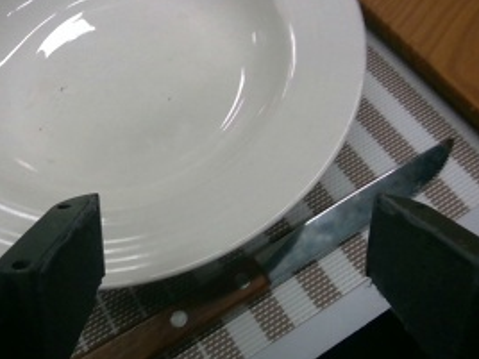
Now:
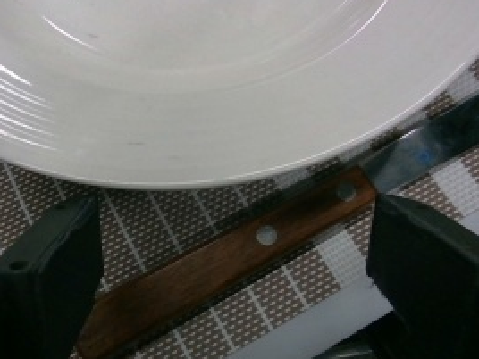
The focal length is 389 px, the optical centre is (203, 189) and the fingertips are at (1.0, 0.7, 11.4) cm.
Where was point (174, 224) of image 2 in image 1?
[116, 318]
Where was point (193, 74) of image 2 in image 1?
[126, 194]
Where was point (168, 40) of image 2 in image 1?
[109, 164]
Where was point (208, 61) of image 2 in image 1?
[138, 182]
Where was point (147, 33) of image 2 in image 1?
[92, 158]
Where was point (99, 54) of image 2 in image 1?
[55, 179]
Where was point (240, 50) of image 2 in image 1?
[163, 172]
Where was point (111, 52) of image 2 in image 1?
[64, 176]
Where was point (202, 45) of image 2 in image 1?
[135, 168]
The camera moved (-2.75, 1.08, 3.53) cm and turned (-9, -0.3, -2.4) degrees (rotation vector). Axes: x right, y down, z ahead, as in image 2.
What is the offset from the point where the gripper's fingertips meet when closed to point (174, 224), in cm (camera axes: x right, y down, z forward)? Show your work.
In image 1: (116, 318)
Lens distortion: small
Without the rotation = (116, 318) rotated by (9, 0.3, 2.4) degrees = (117, 249)
Shift in x = 117 - 174 = -57 px
Pixels from centre = 117 - 203 = -86 px
Depth = (focal length * move right - pixels from centre * move ahead) / shift = (389 * (-2.75) - (-86) * 3.53) / (-57) = (-1069.75 - (-303.58)) / (-57) = -766.17 / (-57) = 13.4 cm
Right of the camera = (x - centre x) * depth / focal length = (174 - 203) * 13.4 / 389 = -1.0 cm
Down from the camera = (y - centre y) * depth / focal length = (224 - 189) * 13.4 / 389 = 1.2 cm
Offset = (right, down, depth) - fingertips = (-1.0, 1.2, 13.4) - (1.0, 0.7, 11.4) = (-2.0, 0.5, 2.0) cm
Between the fingers? no
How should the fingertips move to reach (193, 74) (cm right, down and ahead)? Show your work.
In image 1: (126, 194)
Lens distortion: small
Without the rotation = (126, 194) rotated by (9, 0.3, 2.4) degrees = (128, 129)
Shift in x = 128 - 193 = -65 px
Pixels from centre = 128 - 203 = -75 px
Depth = (focal length * move right - pixels from centre * move ahead) / shift = (389 * (-2.75) - (-75) * 3.53) / (-65) = (-1069.75 - (-264.75)) / (-65) = -805 / (-65) = 12.4 cm
Right of the camera = (x - centre x) * depth / focal length = (193 - 203) * 12.4 / 389 = -0.3 cm
Down from the camera = (y - centre y) * depth / focal length = (74 - 189) * 12.4 / 389 = -3.7 cm
Offset = (right, down, depth) - fingertips = (-0.3, -3.7, 12.4) - (1.0, 0.7, 11.4) = (-1.3, -4.4, 1.0) cm
Between the fingers? no
